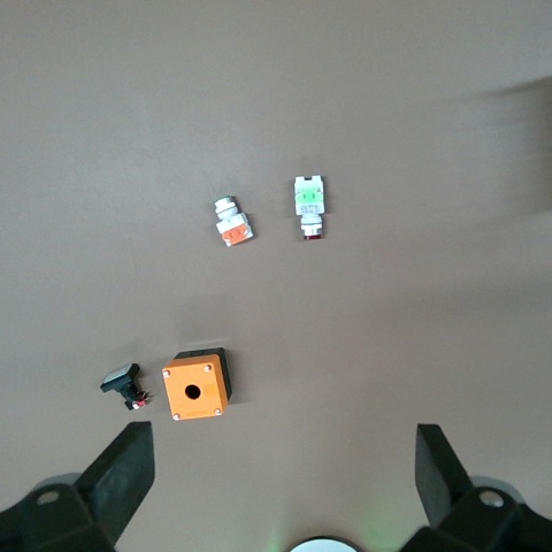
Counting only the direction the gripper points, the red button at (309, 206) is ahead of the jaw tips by 42.5 cm.
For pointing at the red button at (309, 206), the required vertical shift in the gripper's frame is up.
